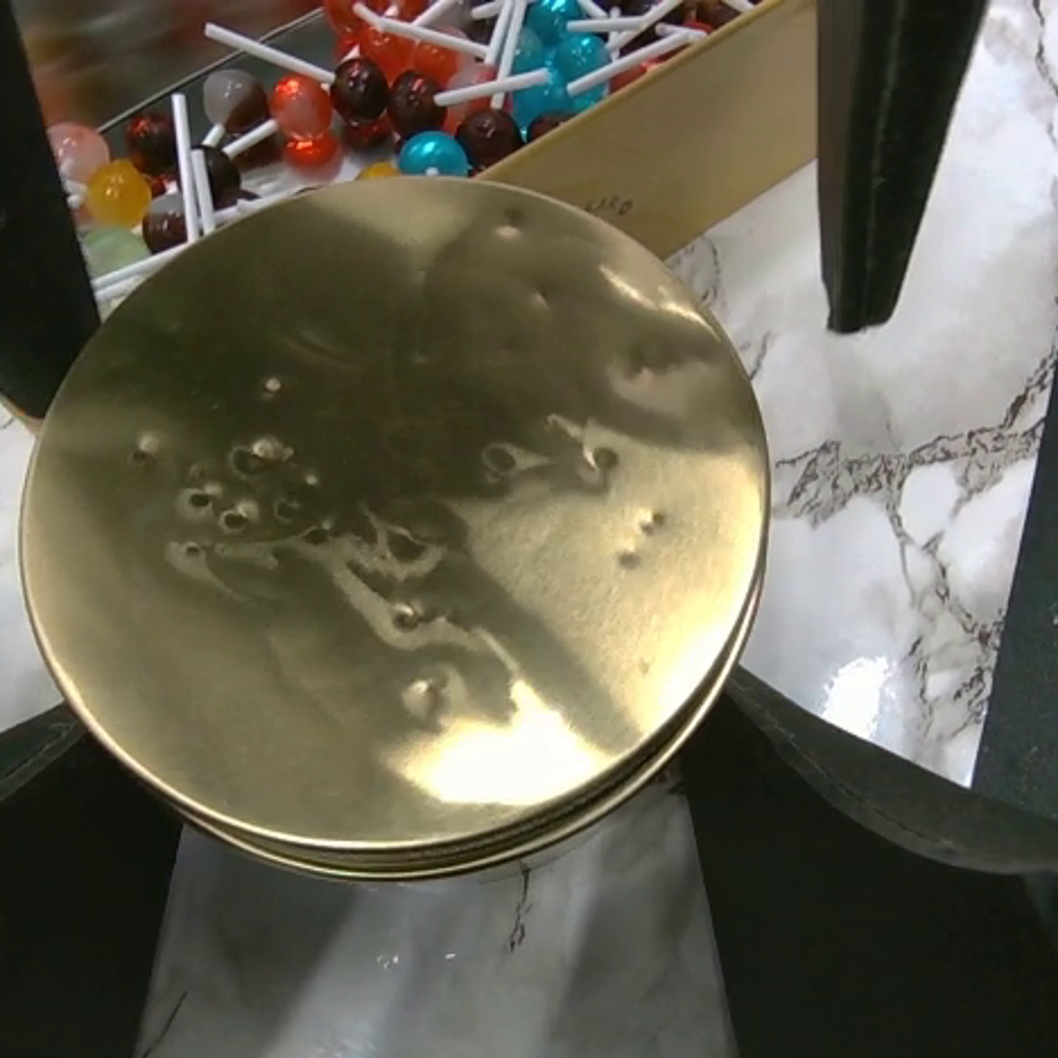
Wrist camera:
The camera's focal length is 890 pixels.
2 inches wide hole, the round gold disc-shaped tin @ (394, 525) pass or not
Yes or no?
Answer: no
